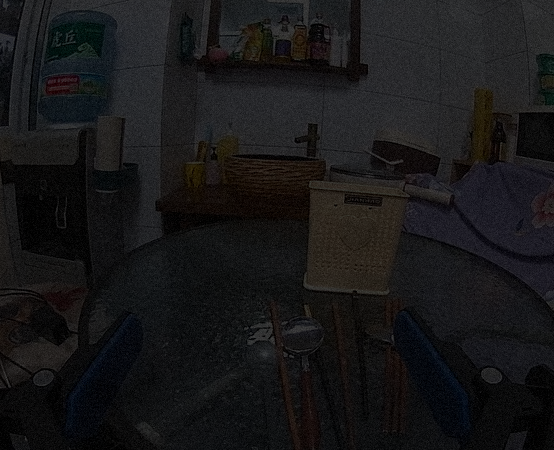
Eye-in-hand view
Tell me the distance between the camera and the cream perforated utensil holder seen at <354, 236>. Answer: 0.427 metres
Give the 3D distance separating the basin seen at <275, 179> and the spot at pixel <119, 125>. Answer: 0.523 metres
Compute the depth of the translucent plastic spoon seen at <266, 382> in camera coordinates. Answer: 0.268 metres
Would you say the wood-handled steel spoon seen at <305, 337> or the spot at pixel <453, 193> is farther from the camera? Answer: the spot at pixel <453, 193>
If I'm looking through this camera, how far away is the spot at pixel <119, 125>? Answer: 0.812 metres
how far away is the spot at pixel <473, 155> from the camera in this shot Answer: 1.225 metres
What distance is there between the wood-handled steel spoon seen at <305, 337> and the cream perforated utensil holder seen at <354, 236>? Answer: 0.170 metres
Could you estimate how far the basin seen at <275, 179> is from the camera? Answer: 1.014 metres
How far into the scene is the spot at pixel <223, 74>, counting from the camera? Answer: 1.318 metres
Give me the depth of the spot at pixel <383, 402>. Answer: 0.241 metres
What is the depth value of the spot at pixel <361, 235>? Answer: 0.426 metres
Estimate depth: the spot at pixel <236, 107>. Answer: 1.357 metres
